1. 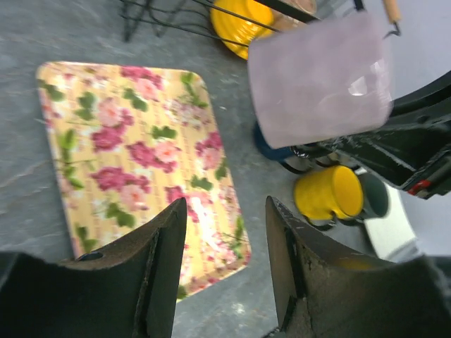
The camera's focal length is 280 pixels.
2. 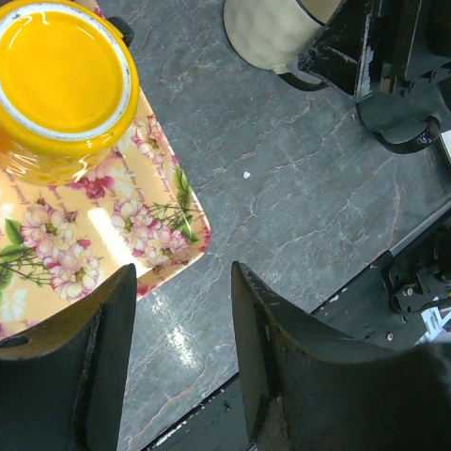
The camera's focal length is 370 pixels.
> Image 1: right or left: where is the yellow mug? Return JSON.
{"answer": "right"}
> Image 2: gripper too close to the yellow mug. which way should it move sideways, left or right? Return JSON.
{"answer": "right"}
